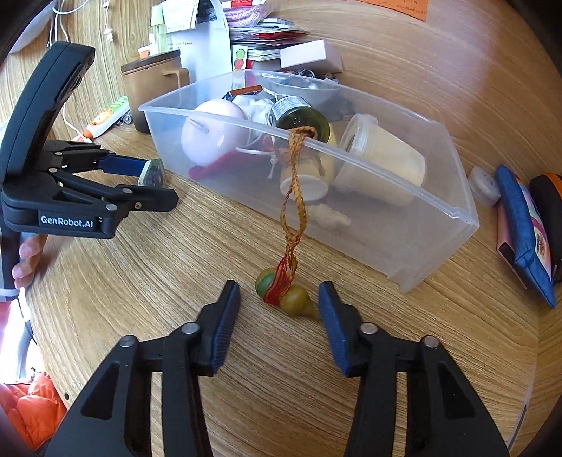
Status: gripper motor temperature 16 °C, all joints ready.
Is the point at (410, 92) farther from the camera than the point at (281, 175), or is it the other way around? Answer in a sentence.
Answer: The point at (410, 92), it's more distant.
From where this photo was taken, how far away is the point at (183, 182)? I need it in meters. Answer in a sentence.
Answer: That's 0.184 m.
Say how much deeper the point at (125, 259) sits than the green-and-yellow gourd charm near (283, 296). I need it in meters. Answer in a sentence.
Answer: The point at (125, 259) sits 0.020 m further back.
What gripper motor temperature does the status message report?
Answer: The status message reports a gripper motor temperature of 16 °C.
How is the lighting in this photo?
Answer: Bright and fairly even
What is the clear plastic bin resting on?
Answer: The clear plastic bin is resting on a wooden table.
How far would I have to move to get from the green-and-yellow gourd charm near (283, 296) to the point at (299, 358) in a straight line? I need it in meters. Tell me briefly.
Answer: roughly 0.037 m
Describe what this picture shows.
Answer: Black gripper fingers reach toward a small green and yellow charm on a braided cord, lying on a wooden table beside a clear plastic bin of assorted items, with another black gripper at the left.
